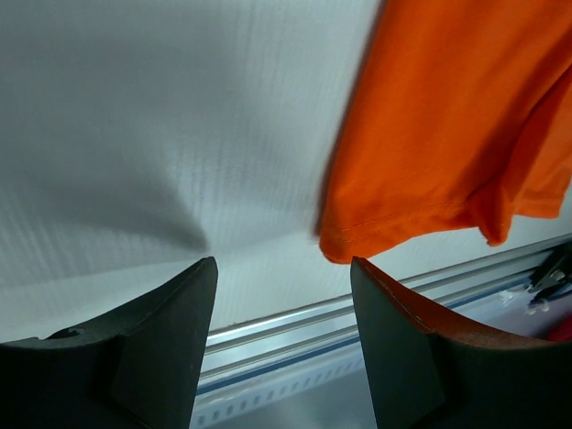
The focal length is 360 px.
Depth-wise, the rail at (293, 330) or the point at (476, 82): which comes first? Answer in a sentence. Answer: The point at (476, 82) is nearer the lens.
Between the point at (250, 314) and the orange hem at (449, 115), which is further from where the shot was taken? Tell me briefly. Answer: Probably the point at (250, 314).
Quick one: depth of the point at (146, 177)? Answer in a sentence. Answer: I'd say 4.6 inches.
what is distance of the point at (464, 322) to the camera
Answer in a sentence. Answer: Its depth is about 3.2 inches.
